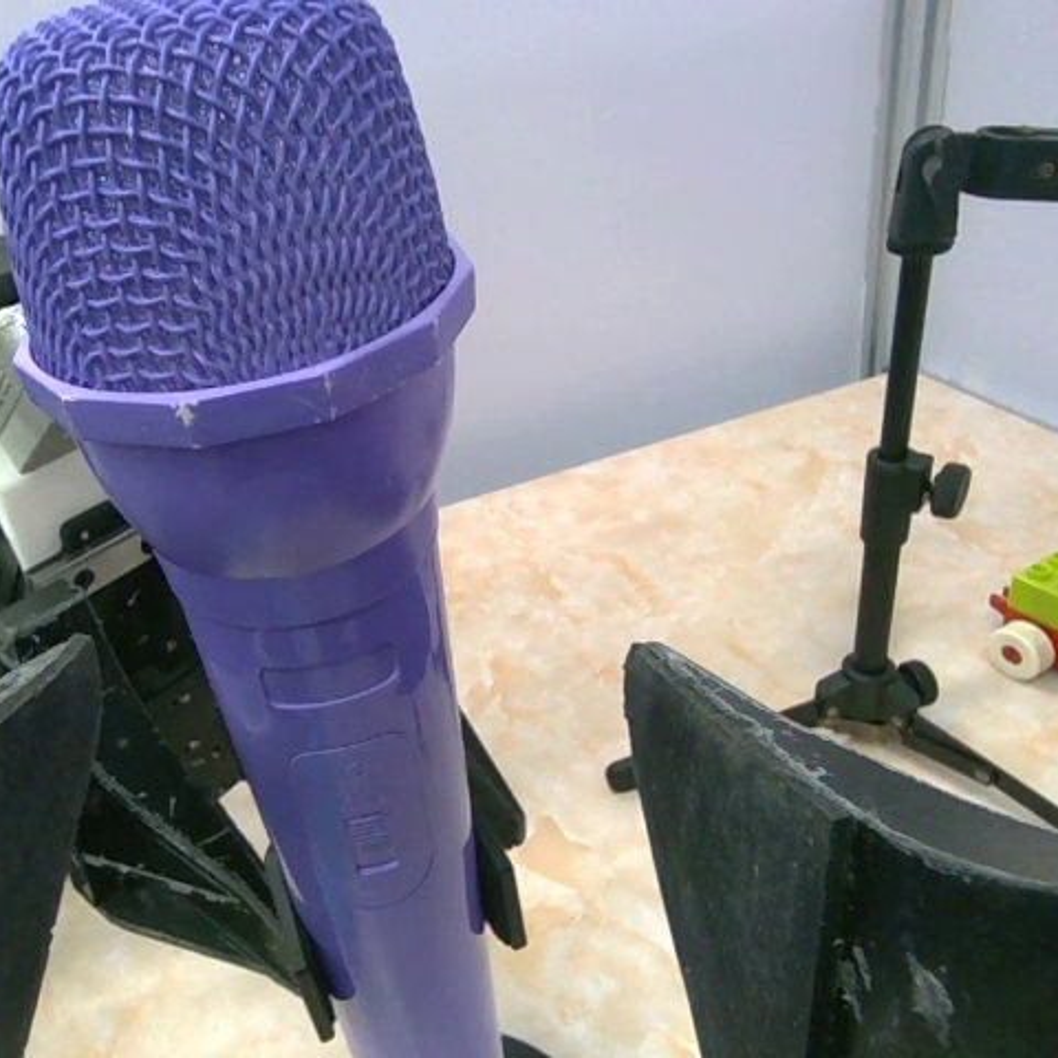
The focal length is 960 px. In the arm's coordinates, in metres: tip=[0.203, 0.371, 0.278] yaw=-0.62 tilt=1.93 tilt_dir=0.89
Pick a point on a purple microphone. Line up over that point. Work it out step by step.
Purple microphone: at (241, 265)
Where the gripper would land: (363, 667)
Error right in the picture ≈ -0.004 m
Error up in the picture ≈ -0.009 m, ignoring height (the point only appears above the landing spot because of the viewpoint)
Picture right, in the arm's axes = (cos(yaw), sin(yaw)) = (cos(-0.62), sin(-0.62)) = (0.814, -0.581)
Picture up, in the arm's axes = (-sin(yaw), cos(yaw)) = (0.581, 0.814)
Move = error right × picture right + error up × picture up = -0.004 × (0.814, -0.581) + (-0.009) × (0.581, 0.814) = (-0.008, -0.005) m
Goal = tip + move = (0.203, 0.371) + (-0.008, -0.005) = (0.195, 0.366) m
Length of the move = √((-0.008)² + (-0.005)²) = 0.009 m
Lined up before moving (within 0.02 m)? 0.009 < 0.02, so yes
